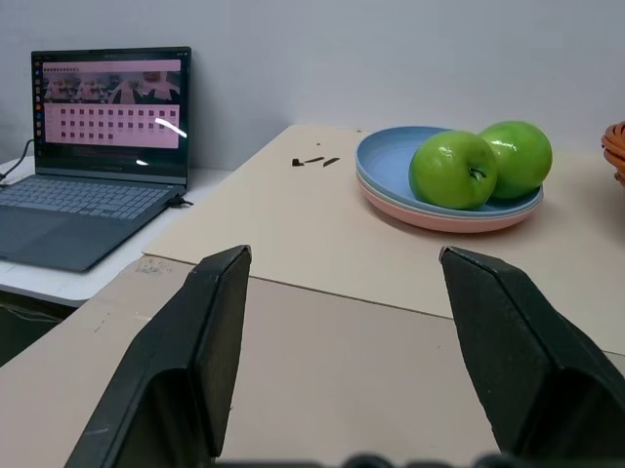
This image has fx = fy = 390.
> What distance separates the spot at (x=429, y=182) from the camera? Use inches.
About 13.1 inches
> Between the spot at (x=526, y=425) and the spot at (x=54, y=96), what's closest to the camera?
The spot at (x=526, y=425)
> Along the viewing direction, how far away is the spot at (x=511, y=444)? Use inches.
About 2.7 inches
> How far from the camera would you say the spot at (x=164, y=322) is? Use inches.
About 2.7 inches
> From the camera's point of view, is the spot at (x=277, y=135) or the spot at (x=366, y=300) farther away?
The spot at (x=277, y=135)
